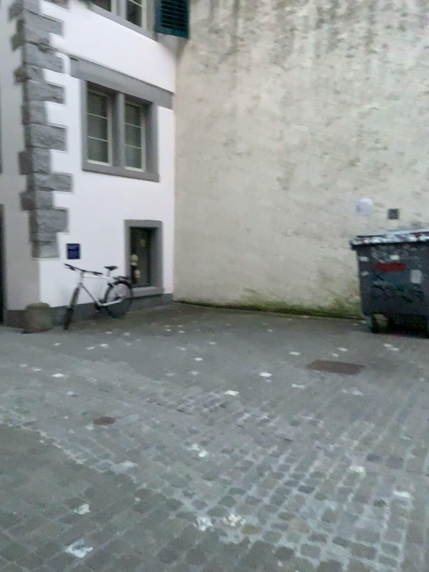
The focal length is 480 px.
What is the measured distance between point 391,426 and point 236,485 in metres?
1.41

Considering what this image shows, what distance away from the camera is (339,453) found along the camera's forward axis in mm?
3068

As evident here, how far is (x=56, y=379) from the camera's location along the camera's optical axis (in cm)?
488

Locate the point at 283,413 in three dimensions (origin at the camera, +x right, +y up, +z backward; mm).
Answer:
(557, -1061, -3785)

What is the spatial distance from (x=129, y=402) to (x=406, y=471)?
229 cm

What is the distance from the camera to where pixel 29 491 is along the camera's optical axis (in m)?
2.57

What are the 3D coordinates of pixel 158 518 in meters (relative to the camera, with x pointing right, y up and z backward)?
(-0.27, -1.16, -2.32)

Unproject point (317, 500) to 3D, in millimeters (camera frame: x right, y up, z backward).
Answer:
(547, -1164, -2512)

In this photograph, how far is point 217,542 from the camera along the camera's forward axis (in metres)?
2.14

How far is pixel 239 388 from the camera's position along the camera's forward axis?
14.6 feet

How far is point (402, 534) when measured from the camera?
2.23 metres

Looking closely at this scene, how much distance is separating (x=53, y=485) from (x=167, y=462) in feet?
2.22

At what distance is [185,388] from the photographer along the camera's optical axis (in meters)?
4.51

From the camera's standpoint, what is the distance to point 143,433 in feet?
11.2

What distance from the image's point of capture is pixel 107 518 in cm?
232
